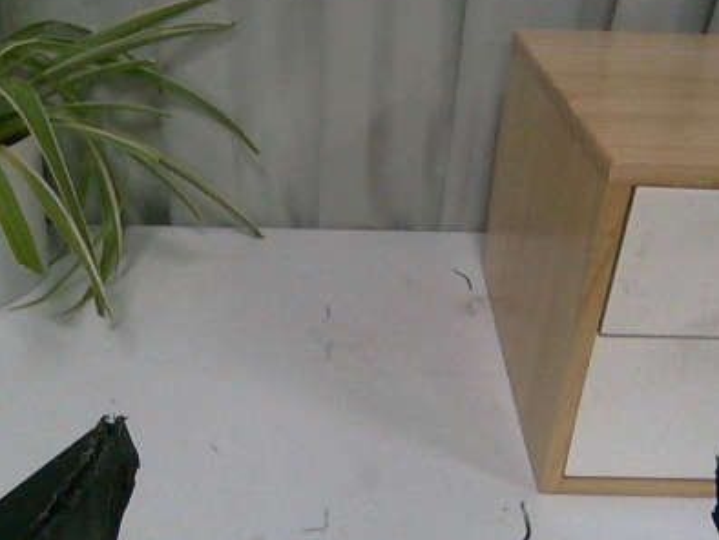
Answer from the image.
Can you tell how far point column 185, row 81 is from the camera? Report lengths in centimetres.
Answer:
62.2
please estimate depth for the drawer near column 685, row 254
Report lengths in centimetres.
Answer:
34.0
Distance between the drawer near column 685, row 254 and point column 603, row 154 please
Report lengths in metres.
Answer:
0.062
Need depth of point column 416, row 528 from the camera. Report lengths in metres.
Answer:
0.408
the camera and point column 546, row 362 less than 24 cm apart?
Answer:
no
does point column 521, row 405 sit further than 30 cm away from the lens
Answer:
yes
